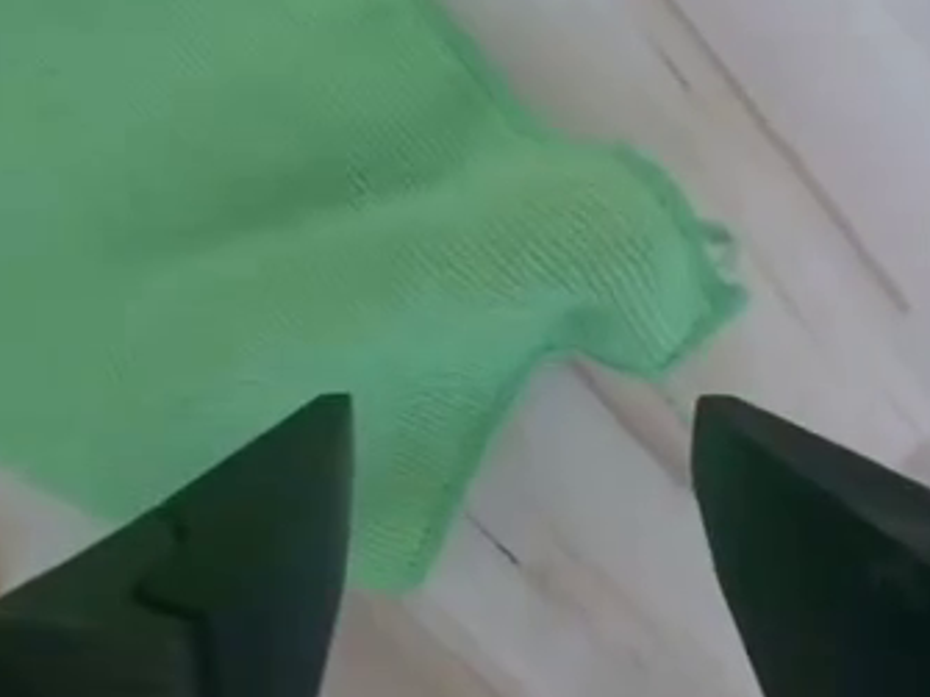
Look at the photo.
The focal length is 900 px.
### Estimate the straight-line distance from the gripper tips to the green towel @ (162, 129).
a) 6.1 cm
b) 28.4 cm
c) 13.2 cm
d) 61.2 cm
c) 13.2 cm

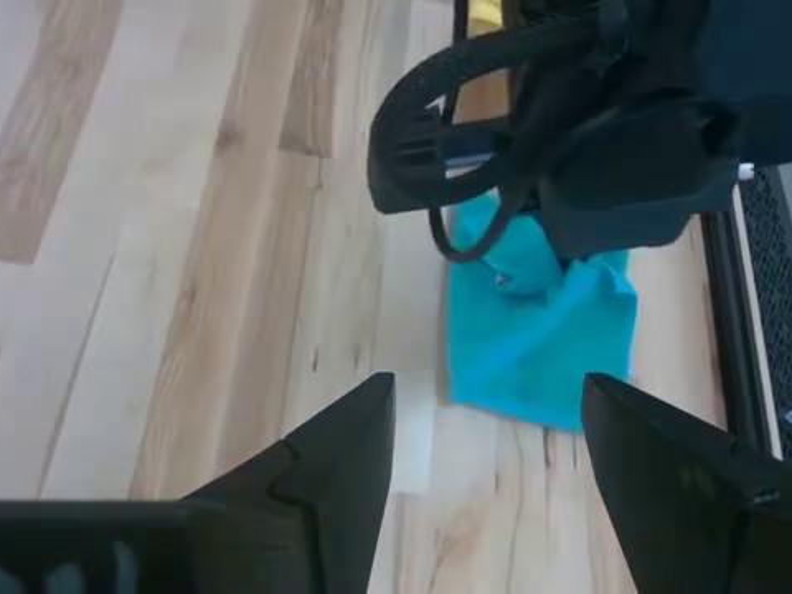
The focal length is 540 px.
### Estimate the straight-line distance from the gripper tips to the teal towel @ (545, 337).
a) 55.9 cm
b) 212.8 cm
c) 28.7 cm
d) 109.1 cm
c) 28.7 cm

